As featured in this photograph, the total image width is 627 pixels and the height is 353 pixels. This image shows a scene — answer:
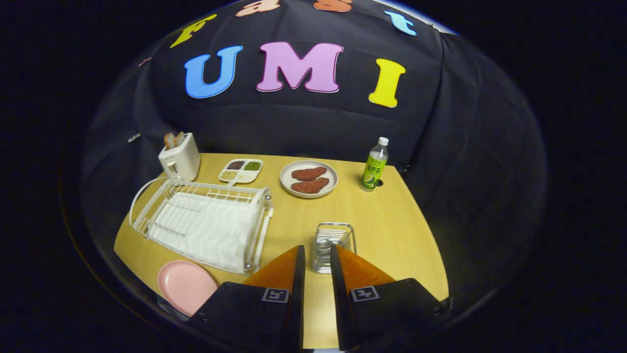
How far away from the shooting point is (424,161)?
81.4cm

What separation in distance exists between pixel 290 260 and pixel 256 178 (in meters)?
0.496

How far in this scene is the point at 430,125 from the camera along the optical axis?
0.706 metres

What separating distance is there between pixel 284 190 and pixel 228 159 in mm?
361

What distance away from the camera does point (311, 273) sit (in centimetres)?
29.3

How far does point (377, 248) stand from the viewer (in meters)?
0.364

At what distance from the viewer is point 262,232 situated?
0.369 meters

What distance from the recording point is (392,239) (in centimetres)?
38.7

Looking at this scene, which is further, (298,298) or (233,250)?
(233,250)

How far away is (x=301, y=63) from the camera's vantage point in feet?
1.547

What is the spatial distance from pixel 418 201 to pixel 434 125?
1.827 ft

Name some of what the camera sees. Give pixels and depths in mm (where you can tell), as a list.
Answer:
- pink plate (185, 285)
- wooden worktop (392, 220): 444 mm
- small divided tray (241, 170): 558 mm
- white dish rack (203, 223): 353 mm
- upright green bottle (374, 165): 491 mm
- small wire basket (323, 250)

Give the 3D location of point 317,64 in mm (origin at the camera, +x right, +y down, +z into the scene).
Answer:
(-2, -549, 481)

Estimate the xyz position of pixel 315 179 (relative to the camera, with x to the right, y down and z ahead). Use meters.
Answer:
(-0.007, -0.015, 0.571)

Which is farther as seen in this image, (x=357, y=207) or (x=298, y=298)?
(x=357, y=207)

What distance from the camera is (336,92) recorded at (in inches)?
22.74

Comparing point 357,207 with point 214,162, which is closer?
point 357,207

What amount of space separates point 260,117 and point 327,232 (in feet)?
1.967
